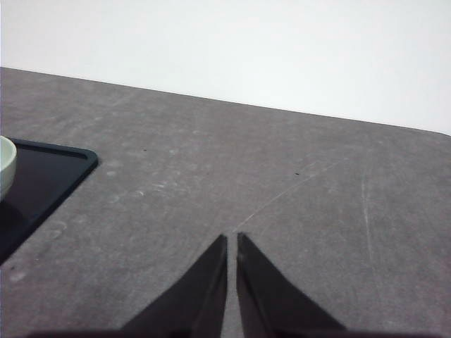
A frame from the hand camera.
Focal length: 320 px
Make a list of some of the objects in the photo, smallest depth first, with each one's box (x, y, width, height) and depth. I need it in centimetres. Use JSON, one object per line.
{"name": "light green bowl", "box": [0, 136, 17, 65], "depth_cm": 31.6}
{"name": "black tray", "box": [0, 138, 98, 127], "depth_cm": 37.8}

